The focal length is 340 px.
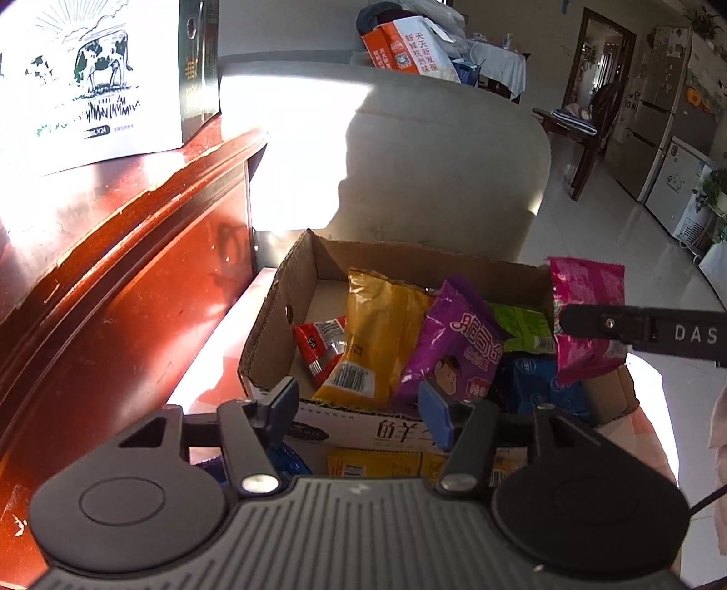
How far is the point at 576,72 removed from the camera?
113.89 inches

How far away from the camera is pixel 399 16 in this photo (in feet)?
4.107

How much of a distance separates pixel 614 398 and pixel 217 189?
38.2 cm

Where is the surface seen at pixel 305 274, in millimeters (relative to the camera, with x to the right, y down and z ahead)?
(-52, -31, 330)

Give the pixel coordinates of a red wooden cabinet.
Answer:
[114,272]

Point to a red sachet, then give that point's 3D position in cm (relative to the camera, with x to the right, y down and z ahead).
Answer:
(318, 345), at (-3.3, 3.3, 28.0)

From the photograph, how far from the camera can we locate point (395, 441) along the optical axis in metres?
0.221

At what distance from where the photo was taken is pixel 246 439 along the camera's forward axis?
0.079 metres

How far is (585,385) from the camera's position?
25.0cm

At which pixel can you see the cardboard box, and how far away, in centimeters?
(291,318), 29.3 centimeters

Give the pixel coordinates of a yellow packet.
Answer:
(377, 336)

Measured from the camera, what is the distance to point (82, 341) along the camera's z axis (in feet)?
0.504

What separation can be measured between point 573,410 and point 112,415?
13.57 inches

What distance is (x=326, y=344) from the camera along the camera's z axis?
0.275 metres

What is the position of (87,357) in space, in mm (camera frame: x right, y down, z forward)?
(-170, 32, 160)

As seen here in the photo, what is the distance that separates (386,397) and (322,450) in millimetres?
71

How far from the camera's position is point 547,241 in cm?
118.6

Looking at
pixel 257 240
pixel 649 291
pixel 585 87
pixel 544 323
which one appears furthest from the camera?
pixel 585 87

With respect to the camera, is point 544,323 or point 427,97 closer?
point 427,97

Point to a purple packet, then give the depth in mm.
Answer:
(450, 345), 226 mm

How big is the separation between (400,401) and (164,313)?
193 mm

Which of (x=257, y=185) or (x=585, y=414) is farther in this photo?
(x=257, y=185)
